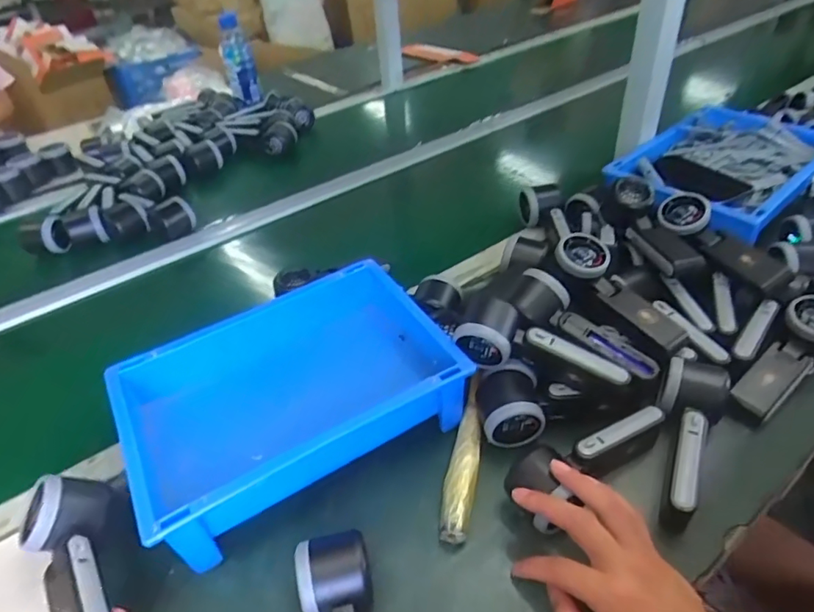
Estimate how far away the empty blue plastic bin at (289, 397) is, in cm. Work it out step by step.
Edge pixels: (133, 508), (474, 363)
Actual span: about 38.4 cm
Span in the image = sqrt((474 - 133)^2 + (508 - 363)^2) = 371 px
Focal length: about 540 px
Distance = focal length * actual span / span in the image = 540 * 38.4 / 371 = 55.9 cm
